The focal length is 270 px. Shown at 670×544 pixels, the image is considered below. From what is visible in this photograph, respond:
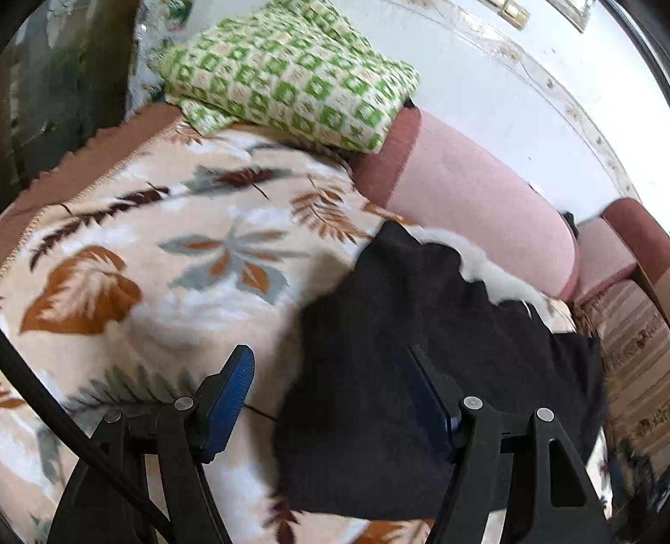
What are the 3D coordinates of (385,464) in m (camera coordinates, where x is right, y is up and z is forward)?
(0.034, -0.125, 0.139)

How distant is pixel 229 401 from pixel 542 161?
3.371ft

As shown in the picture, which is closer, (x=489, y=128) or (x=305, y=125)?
(x=305, y=125)

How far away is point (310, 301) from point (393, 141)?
40.7cm

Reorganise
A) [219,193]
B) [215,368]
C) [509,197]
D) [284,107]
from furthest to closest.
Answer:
1. [509,197]
2. [284,107]
3. [219,193]
4. [215,368]

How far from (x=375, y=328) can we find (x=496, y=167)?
0.606m

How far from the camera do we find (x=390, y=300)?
0.212 metres

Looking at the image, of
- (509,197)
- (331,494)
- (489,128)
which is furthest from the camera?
(489,128)

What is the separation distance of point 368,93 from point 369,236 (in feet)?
0.824

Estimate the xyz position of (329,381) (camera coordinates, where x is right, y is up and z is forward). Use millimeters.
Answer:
(-3, -77, 177)

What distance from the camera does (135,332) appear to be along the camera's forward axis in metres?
0.175

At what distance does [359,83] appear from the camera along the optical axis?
0.370 m

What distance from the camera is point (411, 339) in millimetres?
186

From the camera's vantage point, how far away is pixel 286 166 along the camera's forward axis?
1.441 ft

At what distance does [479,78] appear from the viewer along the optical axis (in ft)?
1.788

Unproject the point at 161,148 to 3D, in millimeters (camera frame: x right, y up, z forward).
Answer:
(-309, 226, 367)

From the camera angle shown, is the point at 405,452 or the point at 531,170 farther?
the point at 531,170

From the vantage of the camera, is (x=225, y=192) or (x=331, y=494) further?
(x=225, y=192)

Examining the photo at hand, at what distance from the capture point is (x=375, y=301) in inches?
8.33

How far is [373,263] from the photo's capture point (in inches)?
9.51

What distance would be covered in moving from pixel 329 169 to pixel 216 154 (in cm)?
21.9

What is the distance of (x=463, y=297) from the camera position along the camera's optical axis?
23.3 cm

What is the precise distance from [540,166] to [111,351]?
43.50 inches
